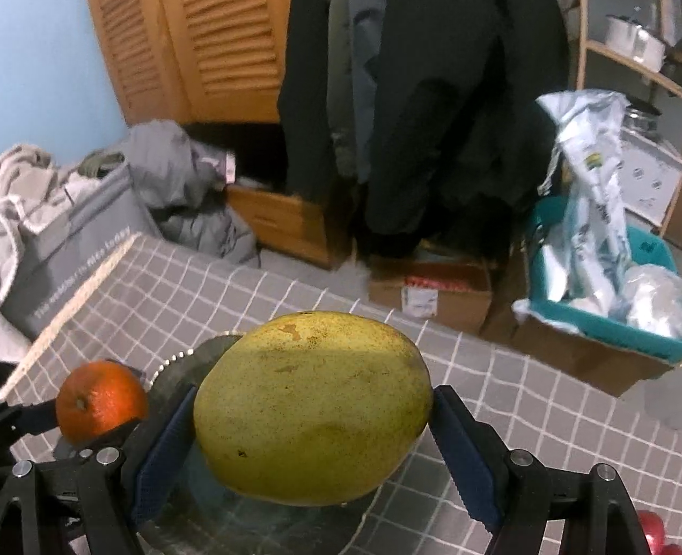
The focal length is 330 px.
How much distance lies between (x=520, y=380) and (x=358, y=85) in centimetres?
44.0

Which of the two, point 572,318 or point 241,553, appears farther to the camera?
point 572,318

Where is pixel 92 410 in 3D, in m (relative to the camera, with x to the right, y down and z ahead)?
(-0.132, 0.069, 0.129)

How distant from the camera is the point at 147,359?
354 mm

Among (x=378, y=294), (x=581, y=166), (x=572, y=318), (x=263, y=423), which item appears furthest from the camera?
(x=378, y=294)

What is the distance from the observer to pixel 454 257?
0.779 meters

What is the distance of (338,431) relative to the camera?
0.265ft

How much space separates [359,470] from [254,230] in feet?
3.012

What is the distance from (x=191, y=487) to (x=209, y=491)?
0.062 feet

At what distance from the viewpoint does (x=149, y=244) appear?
466mm

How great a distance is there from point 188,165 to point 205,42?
0.305 metres

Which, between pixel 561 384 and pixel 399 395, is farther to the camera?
pixel 561 384

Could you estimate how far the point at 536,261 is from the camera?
451 mm

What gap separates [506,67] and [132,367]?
0.651m

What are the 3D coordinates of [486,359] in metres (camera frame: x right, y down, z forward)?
(0.148, 0.079, 0.304)

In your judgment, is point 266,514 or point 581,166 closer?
point 266,514

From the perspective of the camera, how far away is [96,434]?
0.406 ft

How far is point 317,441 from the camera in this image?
79mm

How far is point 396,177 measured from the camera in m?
0.479

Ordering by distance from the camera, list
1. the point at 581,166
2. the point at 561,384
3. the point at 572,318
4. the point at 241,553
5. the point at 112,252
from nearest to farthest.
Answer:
1. the point at 241,553
2. the point at 561,384
3. the point at 581,166
4. the point at 572,318
5. the point at 112,252

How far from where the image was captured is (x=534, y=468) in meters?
0.063

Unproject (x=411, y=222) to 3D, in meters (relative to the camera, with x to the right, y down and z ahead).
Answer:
(0.118, -0.092, 0.540)

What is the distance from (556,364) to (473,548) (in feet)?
1.234
